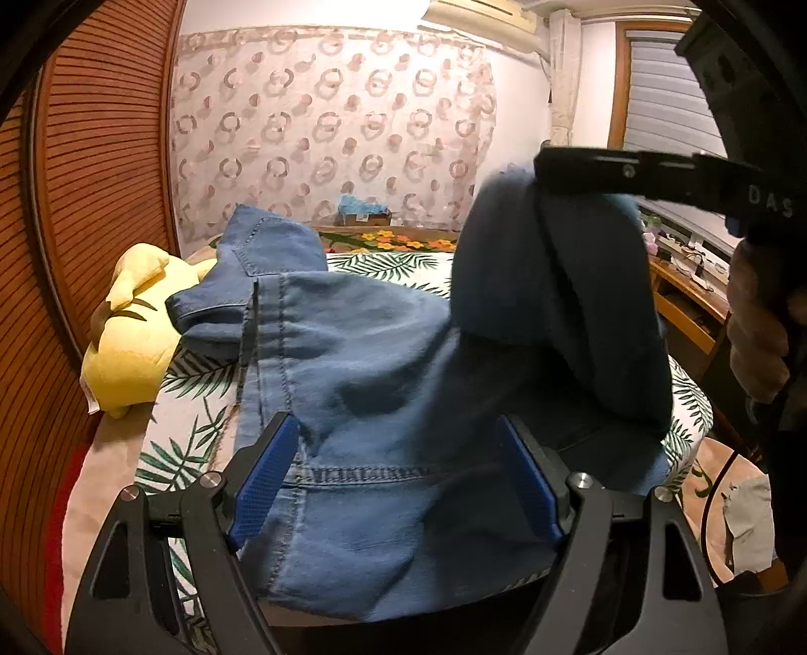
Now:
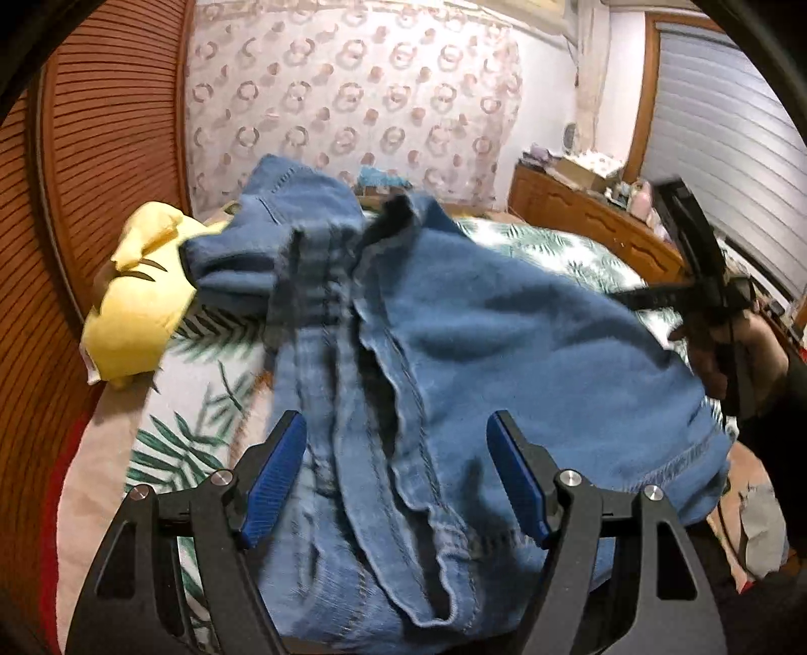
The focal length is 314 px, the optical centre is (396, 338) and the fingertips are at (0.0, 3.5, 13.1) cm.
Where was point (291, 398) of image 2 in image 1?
[255, 417]
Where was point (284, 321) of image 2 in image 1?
[250, 358]
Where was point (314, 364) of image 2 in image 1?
[273, 387]
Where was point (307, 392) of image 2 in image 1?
[267, 410]
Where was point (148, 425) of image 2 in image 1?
[149, 448]
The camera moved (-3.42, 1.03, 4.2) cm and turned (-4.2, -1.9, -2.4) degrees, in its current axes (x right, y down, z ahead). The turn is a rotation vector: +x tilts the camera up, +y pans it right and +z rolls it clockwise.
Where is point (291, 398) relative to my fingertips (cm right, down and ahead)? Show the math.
In image 1: (255, 417)
Lens distortion: too large to triangulate
Depth ≈ 12.7 cm
Right of the camera ≈ -4.5 cm
Down from the camera ≈ 2.6 cm
Offset = (right, down, depth) − fingertips = (-4.5, 2.6, 12.7) − (0.0, 3.5, 13.1) = (-4.5, -0.9, -0.4) cm
Between the fingers? maybe
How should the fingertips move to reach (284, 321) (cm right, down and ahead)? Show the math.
In image 1: (250, 358)
Lens distortion: too large to triangulate
Depth ≈ 14.8 cm
Right of the camera ≈ -5.5 cm
Down from the camera ≈ -0.8 cm
Offset = (right, down, depth) − fingertips = (-5.5, -0.8, 14.8) − (0.0, 3.5, 13.1) = (-5.5, -4.3, 1.7) cm
Between the fingers? no
